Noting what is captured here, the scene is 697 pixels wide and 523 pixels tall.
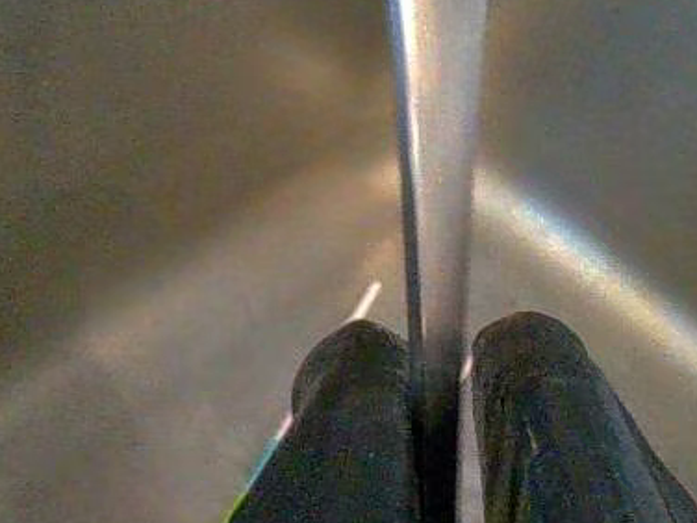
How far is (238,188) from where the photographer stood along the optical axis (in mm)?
267

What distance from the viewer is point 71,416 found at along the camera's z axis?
0.828 ft

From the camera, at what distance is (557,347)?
8.2 cm

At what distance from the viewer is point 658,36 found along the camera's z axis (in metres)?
0.271

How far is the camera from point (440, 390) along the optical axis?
78 mm

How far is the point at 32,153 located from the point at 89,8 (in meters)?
0.037

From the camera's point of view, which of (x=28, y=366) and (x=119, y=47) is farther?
(x=28, y=366)

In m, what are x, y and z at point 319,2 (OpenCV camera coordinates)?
(-0.009, -0.081, 0.237)

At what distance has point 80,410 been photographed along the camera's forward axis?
254 millimetres

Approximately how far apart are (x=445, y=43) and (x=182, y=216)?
191 millimetres

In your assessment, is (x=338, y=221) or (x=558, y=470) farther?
(x=338, y=221)

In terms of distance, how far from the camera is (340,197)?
30.4 centimetres

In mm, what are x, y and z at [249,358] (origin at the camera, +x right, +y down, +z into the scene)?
(-36, 36, 273)

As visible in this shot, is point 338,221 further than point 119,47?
Yes

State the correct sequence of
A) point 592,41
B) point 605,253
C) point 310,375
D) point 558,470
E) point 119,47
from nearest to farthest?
point 558,470 → point 310,375 → point 119,47 → point 592,41 → point 605,253

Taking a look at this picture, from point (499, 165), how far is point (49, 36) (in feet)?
0.671

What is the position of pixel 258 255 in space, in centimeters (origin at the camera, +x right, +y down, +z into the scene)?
(-3.3, -0.2, 28.2)

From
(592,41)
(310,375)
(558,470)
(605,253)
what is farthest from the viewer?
(605,253)

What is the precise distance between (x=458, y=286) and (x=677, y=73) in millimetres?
238

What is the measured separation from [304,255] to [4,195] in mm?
131

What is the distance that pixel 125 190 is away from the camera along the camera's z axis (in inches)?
8.61

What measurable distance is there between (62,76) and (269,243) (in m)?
0.120

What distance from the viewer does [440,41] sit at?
6.9 centimetres
